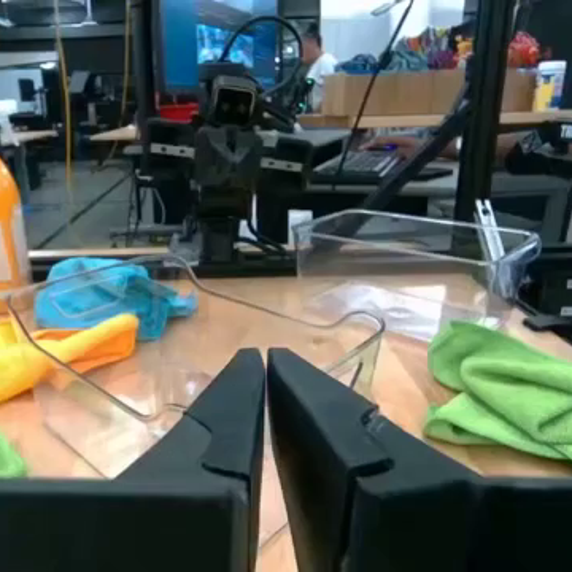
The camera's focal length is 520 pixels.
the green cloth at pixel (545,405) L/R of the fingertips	right
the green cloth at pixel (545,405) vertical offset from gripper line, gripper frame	14.7 cm down
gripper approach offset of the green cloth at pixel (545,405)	22.1 cm
